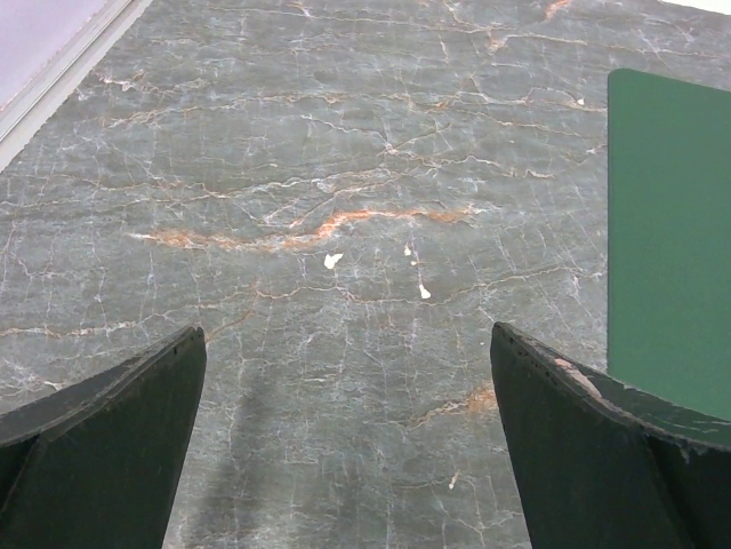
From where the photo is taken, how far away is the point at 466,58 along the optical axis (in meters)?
0.338

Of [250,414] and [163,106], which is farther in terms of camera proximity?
[163,106]

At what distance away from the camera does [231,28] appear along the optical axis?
0.336m

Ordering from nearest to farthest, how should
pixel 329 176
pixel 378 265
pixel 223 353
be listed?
pixel 223 353
pixel 378 265
pixel 329 176

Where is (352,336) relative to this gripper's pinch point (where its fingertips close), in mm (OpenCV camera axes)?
(-1, 9, 75)

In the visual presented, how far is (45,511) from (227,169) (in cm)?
22.1

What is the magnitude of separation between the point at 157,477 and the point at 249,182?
184 mm

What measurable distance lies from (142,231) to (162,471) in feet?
0.526

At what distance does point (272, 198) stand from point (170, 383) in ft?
0.516

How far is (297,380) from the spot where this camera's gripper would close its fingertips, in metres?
0.071

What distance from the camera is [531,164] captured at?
29.1cm

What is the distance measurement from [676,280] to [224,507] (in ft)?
0.785

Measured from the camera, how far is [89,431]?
82mm

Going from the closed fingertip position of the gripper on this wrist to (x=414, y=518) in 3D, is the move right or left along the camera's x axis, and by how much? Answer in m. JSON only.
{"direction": "right", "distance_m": 0.024}

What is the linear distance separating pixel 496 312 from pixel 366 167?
0.356 ft

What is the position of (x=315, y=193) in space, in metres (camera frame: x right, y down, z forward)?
(-0.027, -0.043, 0.266)

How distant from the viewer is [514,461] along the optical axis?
13.1cm

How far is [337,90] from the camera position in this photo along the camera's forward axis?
310 millimetres

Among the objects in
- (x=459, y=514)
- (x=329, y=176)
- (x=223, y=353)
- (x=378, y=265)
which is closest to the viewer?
(x=459, y=514)

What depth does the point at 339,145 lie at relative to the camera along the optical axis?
11.24 inches

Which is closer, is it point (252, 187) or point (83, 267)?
point (83, 267)

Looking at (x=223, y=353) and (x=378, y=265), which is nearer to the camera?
(x=223, y=353)

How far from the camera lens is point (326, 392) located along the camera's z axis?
0.687 ft

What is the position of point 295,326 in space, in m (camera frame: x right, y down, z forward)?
(-0.032, 0.024, 0.224)

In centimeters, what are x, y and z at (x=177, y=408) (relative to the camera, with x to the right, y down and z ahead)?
(-4.7, 3.4, 12.2)

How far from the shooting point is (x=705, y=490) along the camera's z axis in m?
0.061

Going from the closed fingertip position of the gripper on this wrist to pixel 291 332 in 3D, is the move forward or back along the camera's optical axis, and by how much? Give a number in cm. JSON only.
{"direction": "forward", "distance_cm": 7.3}
